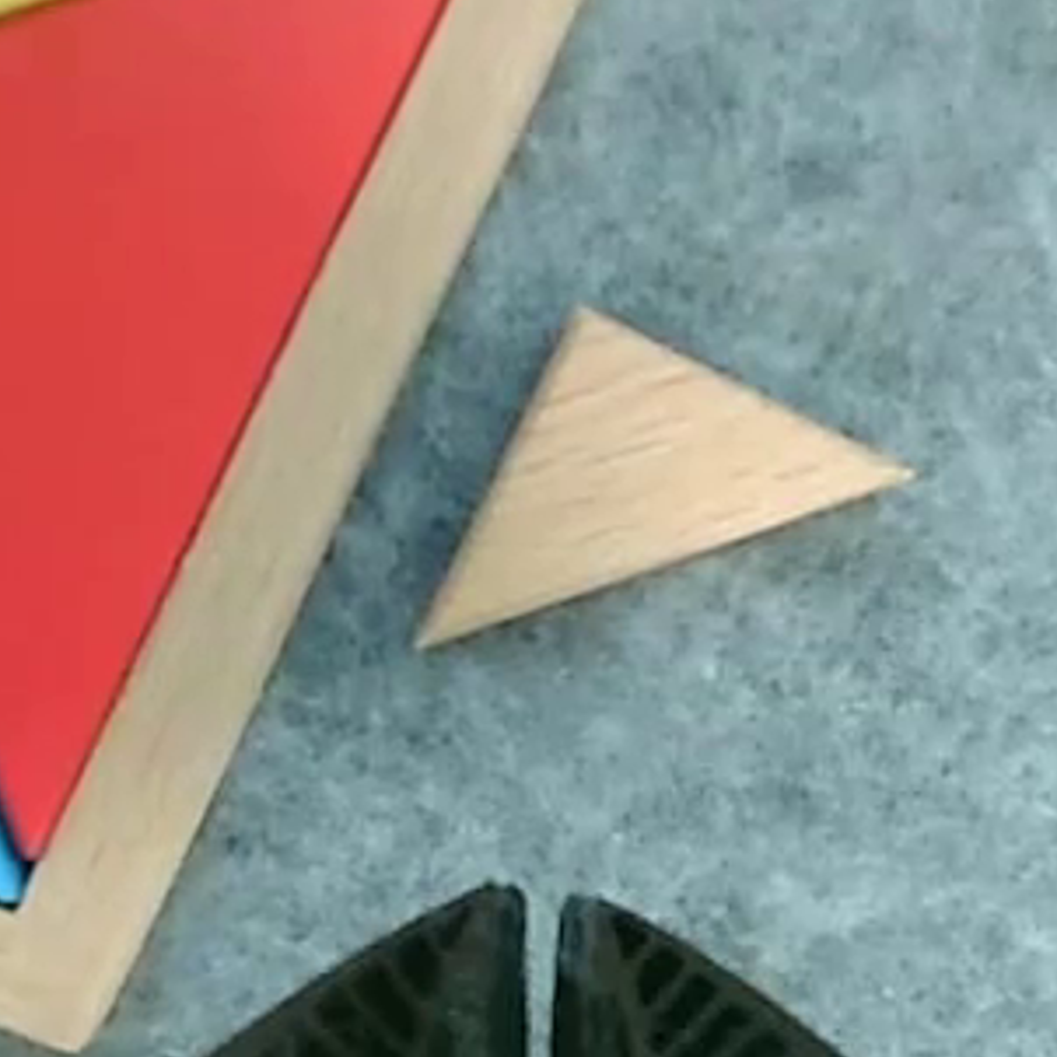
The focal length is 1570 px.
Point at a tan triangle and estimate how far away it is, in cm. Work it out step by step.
Pixel: (645, 460)
Edges: (577, 312), (665, 563)
Span in the image = √((665 − 577)² + (563 − 312)²) = 266 px
True span ≈ 2.4 cm
Depth = focal length × true span / span in the image = 1570 × 2.4 / 266 = 14.2 cm
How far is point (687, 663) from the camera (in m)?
0.150
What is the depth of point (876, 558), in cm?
15.2
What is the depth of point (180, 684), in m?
0.139
